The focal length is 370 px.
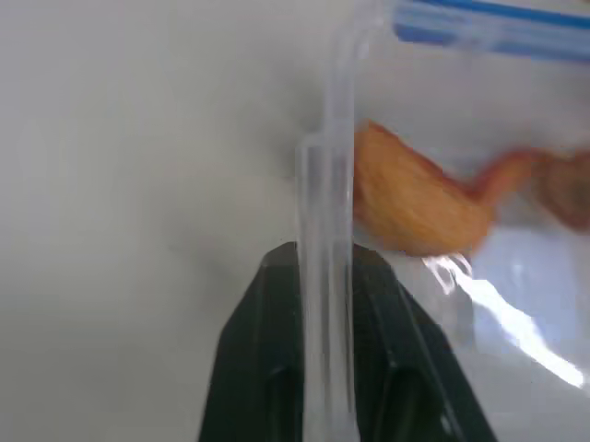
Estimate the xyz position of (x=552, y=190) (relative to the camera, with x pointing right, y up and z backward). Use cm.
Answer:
(10.9, 1.4, -15.2)

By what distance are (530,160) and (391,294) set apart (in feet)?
0.401

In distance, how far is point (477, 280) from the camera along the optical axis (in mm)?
149

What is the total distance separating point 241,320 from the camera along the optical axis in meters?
0.067

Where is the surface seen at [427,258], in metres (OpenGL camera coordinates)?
(0.048, -0.013, -0.133)

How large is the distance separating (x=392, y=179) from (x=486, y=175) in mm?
50

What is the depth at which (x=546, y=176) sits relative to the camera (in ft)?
0.503

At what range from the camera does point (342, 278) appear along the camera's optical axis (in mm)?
101

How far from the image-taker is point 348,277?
81mm

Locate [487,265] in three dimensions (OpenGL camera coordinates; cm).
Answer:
(8.0, -1.8, -15.0)

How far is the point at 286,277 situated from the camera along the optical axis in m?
0.073

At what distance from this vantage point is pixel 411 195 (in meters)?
0.121

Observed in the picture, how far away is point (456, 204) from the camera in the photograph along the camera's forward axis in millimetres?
126

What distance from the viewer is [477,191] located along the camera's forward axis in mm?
135

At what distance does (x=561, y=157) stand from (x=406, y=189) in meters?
0.086

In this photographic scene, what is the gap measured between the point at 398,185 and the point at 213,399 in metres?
0.088
